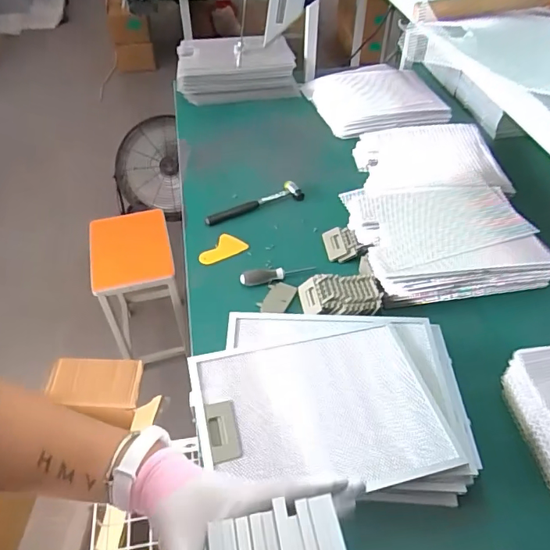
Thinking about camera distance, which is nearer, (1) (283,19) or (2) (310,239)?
(1) (283,19)

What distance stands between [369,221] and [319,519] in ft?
2.487

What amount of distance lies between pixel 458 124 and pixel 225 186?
2.180ft

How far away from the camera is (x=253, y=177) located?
1.408 m

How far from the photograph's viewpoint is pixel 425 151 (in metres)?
1.173

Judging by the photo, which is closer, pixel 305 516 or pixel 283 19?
pixel 305 516

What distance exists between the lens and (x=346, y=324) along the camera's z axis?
0.796 m

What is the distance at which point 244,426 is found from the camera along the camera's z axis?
68.9 cm

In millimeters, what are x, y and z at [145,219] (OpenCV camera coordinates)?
(-429, -183, 1594)

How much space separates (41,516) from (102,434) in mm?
964

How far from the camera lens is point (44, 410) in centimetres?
41.7

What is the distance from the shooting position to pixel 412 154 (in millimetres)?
1166

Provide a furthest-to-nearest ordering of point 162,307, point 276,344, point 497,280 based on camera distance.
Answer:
point 162,307, point 497,280, point 276,344

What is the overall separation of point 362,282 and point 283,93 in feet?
2.655

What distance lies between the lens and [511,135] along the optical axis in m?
1.243

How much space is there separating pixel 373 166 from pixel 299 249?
1.048ft

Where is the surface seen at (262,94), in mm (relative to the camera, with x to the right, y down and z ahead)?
(-39, -552, 1470)

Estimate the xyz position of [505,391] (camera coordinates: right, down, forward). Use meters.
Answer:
(0.369, 0.187, 0.770)

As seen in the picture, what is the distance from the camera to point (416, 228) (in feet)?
3.195

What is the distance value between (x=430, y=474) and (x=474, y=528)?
0.102m

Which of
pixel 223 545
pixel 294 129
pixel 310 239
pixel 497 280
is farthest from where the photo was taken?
pixel 294 129

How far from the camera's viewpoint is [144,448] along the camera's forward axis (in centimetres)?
41.1

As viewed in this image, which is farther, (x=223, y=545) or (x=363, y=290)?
(x=363, y=290)
